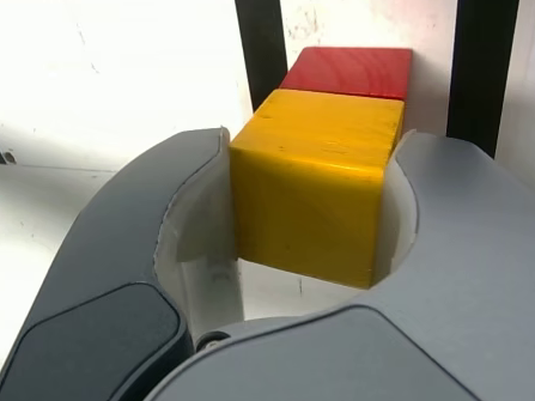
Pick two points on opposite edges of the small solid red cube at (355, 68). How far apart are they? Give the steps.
Physical size ≈ 3.9 cm
Opposite edges: (293, 63), (408, 74)
Size in pixels = √((408 - 293)² + (74 - 63)²) = 116 px
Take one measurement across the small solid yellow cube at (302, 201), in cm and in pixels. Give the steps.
Physical size ≈ 5.3 cm
Opposite edges: (289, 271), (324, 94)
Size in pixels = √((324 - 289)² + (271 - 94)²) = 180 px
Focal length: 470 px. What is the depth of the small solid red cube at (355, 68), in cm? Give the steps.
Depth = focal length · physical size / size in pixels = 470 · 3.9 / 116 = 15.8 cm
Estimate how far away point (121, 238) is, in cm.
8.6
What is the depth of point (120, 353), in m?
0.07
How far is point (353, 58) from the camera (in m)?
0.17
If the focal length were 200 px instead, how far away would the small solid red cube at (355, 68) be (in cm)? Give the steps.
Depth = focal length · physical size / size in pixels = 200 · 3.9 / 116 = 6.7 cm
